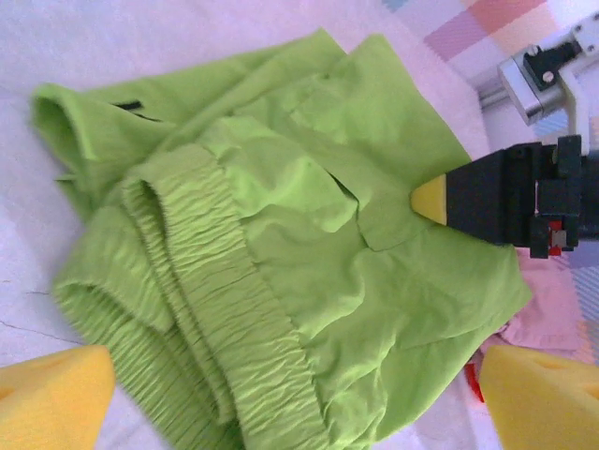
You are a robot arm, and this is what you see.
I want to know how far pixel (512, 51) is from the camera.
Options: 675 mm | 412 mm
675 mm
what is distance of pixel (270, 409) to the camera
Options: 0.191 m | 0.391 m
0.191 m
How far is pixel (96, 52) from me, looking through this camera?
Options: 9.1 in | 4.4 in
9.1 in
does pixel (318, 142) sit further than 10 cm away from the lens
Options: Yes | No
Yes
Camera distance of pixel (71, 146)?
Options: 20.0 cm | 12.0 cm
20.0 cm
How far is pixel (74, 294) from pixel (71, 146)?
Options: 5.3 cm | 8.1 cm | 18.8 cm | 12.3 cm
8.1 cm
